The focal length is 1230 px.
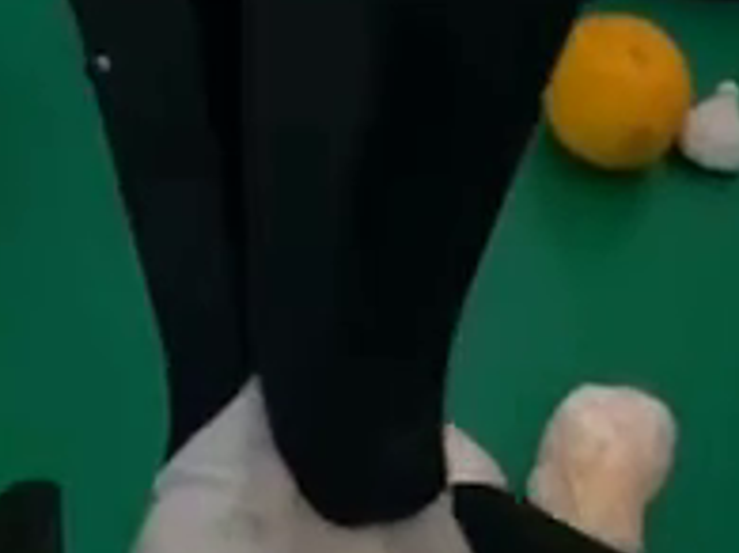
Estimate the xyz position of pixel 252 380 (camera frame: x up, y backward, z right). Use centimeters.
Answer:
(-0.8, -9.2, -0.9)

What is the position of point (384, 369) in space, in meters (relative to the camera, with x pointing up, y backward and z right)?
(-0.007, -0.091, 0.001)

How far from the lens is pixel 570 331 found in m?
0.488

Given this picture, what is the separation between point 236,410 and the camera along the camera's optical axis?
0.092 meters

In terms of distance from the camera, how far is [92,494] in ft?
1.296

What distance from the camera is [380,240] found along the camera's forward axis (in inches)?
3.48

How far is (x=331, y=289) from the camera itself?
0.286 feet

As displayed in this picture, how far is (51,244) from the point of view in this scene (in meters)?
0.474

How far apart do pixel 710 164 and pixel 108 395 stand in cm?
29.0

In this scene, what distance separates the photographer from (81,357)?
436 mm

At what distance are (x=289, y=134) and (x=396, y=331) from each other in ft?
0.054

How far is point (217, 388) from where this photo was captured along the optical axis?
0.093 m

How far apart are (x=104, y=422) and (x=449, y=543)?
0.337 metres

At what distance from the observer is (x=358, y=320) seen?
0.089m

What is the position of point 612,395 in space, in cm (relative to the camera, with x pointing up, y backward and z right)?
(-4.0, -42.2, 7.7)

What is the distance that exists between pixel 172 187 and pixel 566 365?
1.291 ft
